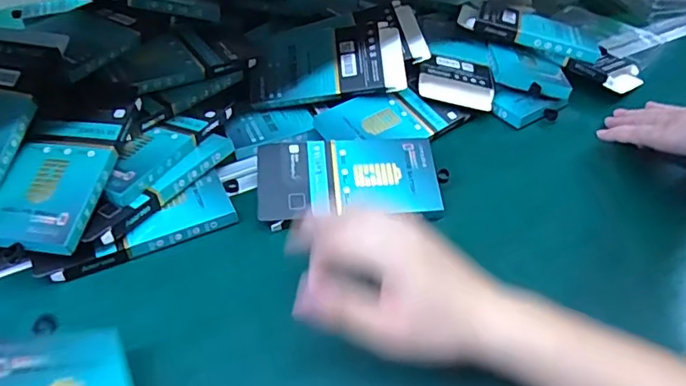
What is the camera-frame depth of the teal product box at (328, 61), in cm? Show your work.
Opposite edges: (249, 73), (402, 52)
Physical span across the line of sight ≈ 15.7 cm
Apparent span = √((402 - 249)² + (73 - 52)²) = 154 px
Focal length ≈ 540 px
Depth = focal length × physical span / apparent span = 540 × 15.7 / 154 = 55.1 cm
